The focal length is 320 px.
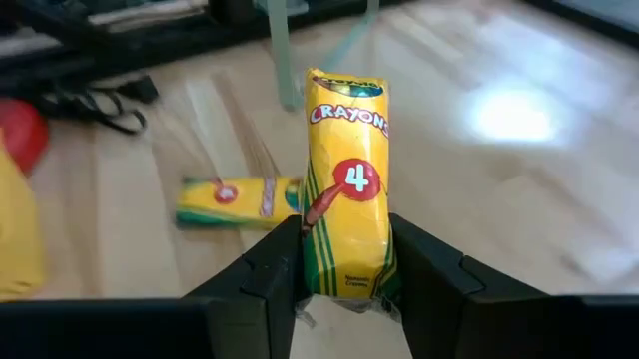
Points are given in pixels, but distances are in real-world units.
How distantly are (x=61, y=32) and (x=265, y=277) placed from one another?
37.5cm

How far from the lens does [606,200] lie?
22.6cm

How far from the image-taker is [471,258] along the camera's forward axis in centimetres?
7.4

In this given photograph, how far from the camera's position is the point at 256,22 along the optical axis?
383mm

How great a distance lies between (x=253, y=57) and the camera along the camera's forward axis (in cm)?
37.1

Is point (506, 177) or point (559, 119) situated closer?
point (506, 177)

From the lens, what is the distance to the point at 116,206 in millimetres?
239

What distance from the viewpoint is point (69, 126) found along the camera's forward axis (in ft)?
0.994

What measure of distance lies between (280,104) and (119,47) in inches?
7.39

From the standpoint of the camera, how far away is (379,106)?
110mm

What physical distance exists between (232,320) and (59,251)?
9.54 inches

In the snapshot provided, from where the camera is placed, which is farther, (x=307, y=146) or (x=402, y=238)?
(x=307, y=146)

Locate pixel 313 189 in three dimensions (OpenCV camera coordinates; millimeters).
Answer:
(-1, 4, 98)

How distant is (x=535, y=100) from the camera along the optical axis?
0.301 meters

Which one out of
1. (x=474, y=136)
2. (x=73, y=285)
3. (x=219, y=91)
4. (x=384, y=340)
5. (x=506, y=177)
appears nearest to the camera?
(x=384, y=340)

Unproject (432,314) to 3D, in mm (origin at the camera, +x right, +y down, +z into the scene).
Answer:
(26, 30, 72)

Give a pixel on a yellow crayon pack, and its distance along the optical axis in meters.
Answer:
(345, 194), 0.094 meters

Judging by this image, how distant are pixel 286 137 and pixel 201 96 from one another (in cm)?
11.1
